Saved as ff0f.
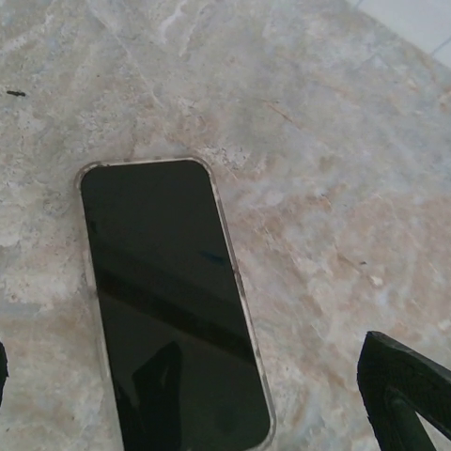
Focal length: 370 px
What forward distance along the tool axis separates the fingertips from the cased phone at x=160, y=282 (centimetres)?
approximately 7.8 cm
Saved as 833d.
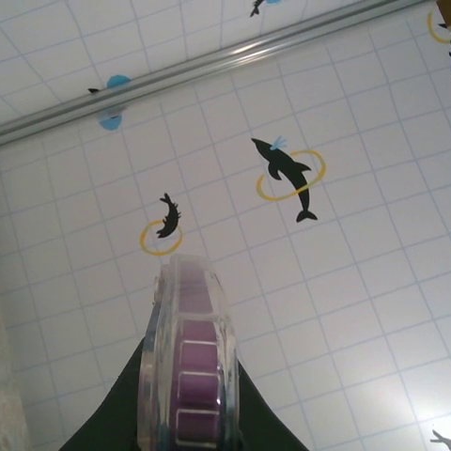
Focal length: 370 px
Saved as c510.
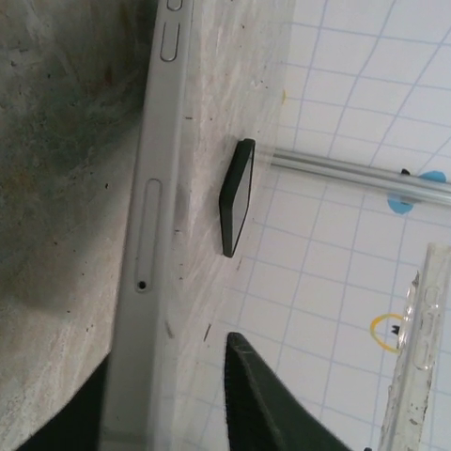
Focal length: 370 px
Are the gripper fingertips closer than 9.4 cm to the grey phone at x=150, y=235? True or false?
true
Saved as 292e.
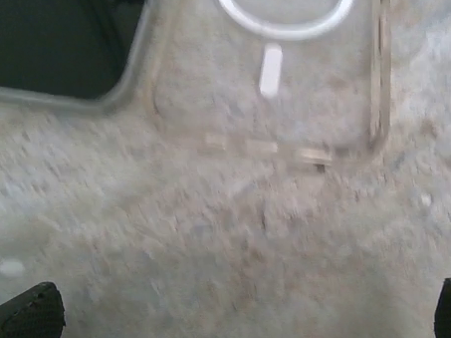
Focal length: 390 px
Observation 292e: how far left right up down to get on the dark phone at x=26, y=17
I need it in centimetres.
7.3 cm left; 5.9 cm up
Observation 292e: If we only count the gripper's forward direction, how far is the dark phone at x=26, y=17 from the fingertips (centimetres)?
approximately 6.5 cm
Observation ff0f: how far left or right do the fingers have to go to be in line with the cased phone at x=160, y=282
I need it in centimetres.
1.0 cm left
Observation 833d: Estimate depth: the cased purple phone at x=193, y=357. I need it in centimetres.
approximately 6.8 cm
